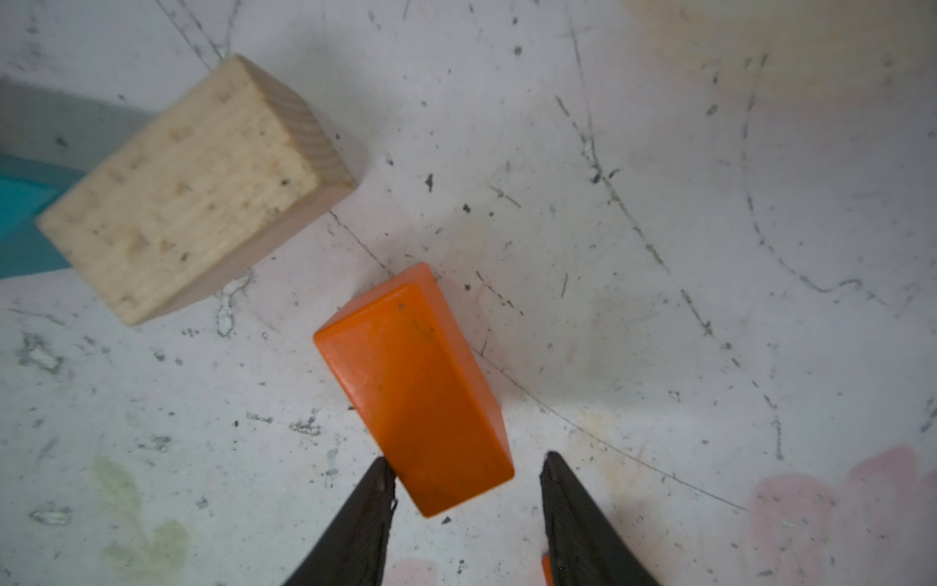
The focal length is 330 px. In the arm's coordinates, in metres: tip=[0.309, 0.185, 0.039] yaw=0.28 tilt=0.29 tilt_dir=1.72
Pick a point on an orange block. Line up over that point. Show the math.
Orange block: pixel (392, 345)
Going straight down, the gripper lands at: (466, 476)
Error right in the image: about -0.019 m
Error up in the image: about 0.039 m
Image right, in the arm's axes = (cos(yaw), sin(yaw)) = (cos(0.28), sin(0.28)) = (0.961, 0.276)
Image up, in the arm's axes = (-sin(yaw), cos(yaw)) = (-0.276, 0.961)
Move = error right * image right + error up * image up = -0.019 * (0.961, 0.276) + 0.039 * (-0.276, 0.961) = (-0.029, 0.032) m
New position = tip + move = (0.309, 0.185) + (-0.029, 0.032) = (0.280, 0.217) m
Length of the move = sqrt((-0.029)^2 + 0.032^2) = 0.043 m
Already lined up (within 0.02 m)? 0.043 >= 0.02, so no
